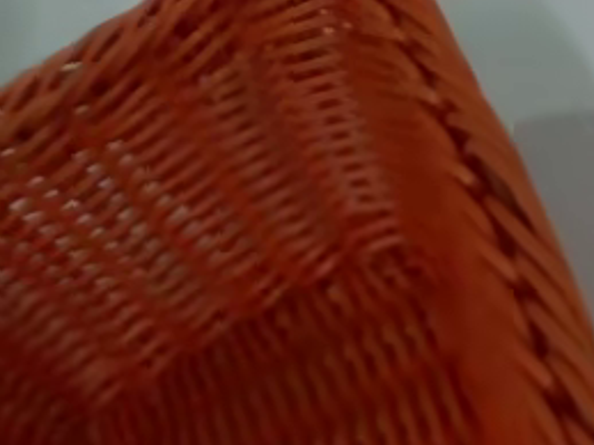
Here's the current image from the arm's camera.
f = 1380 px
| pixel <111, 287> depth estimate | 41.6 cm |
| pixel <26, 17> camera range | 52.6 cm |
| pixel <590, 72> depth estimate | 40.6 cm |
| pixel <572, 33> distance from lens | 41.5 cm |
